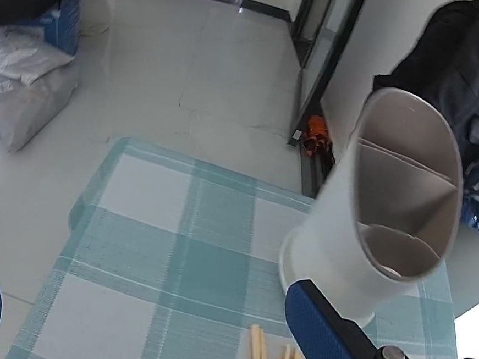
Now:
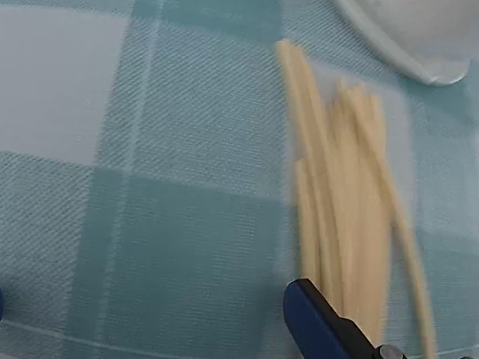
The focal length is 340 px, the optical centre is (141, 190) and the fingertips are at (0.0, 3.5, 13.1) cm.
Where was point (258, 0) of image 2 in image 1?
[234, 291]
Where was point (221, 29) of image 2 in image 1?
[208, 316]
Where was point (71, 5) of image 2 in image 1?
[122, 288]
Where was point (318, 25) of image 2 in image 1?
[270, 306]
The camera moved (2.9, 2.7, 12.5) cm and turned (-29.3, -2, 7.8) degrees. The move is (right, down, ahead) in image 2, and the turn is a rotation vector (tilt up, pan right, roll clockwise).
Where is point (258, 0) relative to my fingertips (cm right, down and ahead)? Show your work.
In image 1: (234, 291)
Lens distortion: too large to triangulate
Depth by eye ≈ 14.2 cm
Right of the camera ≈ 5.8 cm
Down from the camera ≈ -9.4 cm
Offset = (right, down, depth) - fingertips = (5.8, -9.4, 14.2) - (0.0, 3.5, 13.1) = (5.8, -12.9, 1.1) cm
Would the fingertips close on that exact spot? no
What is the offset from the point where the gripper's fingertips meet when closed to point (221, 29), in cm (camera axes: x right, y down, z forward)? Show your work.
In image 1: (208, 316)
Lens distortion: too large to triangulate
Depth by eye ≈ 13.6 cm
Right of the camera ≈ 3.5 cm
Down from the camera ≈ -7.1 cm
Offset = (right, down, depth) - fingertips = (3.5, -7.1, 13.6) - (0.0, 3.5, 13.1) = (3.5, -10.6, 0.5) cm
Would the fingertips close on that exact spot? no
